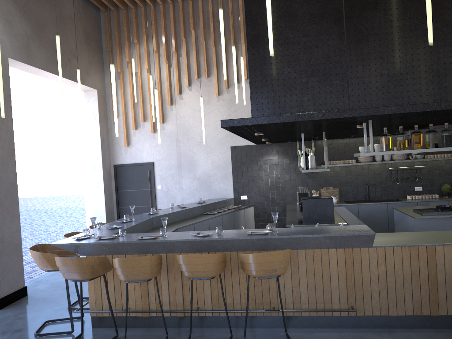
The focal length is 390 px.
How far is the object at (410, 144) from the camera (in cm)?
629.1
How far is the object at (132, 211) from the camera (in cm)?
635.0
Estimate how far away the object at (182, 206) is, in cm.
777.8
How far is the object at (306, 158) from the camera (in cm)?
620.6
